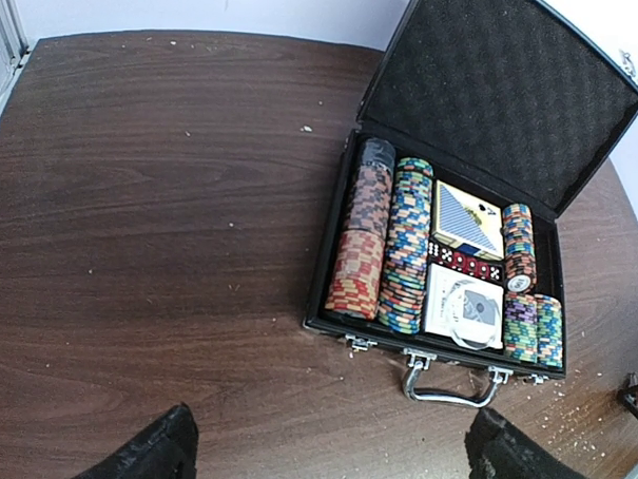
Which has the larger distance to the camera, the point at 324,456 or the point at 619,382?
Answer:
The point at 619,382.
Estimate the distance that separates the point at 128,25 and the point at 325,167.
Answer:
Roughly 33.6 cm.
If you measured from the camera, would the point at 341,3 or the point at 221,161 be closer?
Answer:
The point at 221,161.
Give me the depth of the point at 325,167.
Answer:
Roughly 35.9 cm.
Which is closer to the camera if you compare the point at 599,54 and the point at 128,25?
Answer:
The point at 599,54.
